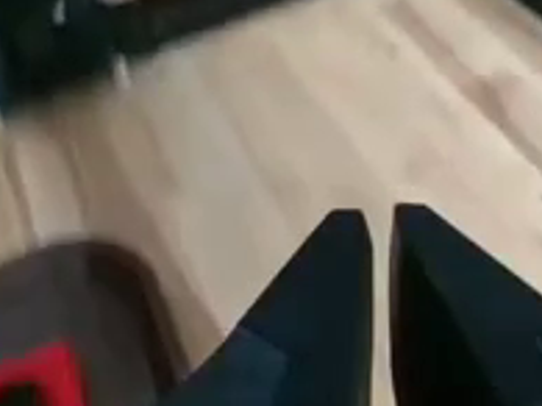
**Question:** How far is the spot at 168,123 from where the picture was taken?
[A] 136.3 centimetres [B] 276.9 centimetres [C] 67.1 centimetres
**Answer:** C

**Question:** Which has the larger depth value, the spot at 18,374 or the spot at 326,59?
[A] the spot at 326,59 [B] the spot at 18,374
**Answer:** A

**Question:** Give me the depth of the spot at 523,399.
[A] 13.7 centimetres [B] 2.9 centimetres [C] 6.3 centimetres
**Answer:** C

